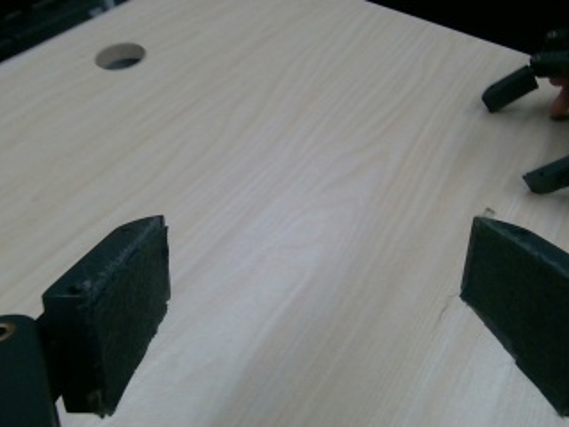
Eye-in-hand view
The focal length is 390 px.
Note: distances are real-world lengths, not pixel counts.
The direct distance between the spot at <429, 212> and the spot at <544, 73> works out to 16.4 centimetres.
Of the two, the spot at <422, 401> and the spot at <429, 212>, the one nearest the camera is the spot at <422, 401>.
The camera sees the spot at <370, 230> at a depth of 26.4 centimetres.
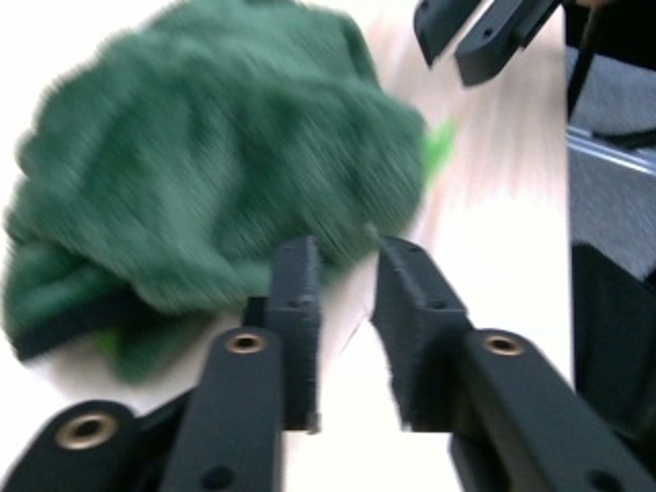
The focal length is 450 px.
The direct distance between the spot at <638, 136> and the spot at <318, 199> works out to 159.6 centimetres.
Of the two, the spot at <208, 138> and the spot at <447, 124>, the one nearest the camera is the spot at <208, 138>.
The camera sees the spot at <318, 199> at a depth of 14.7 centimetres.
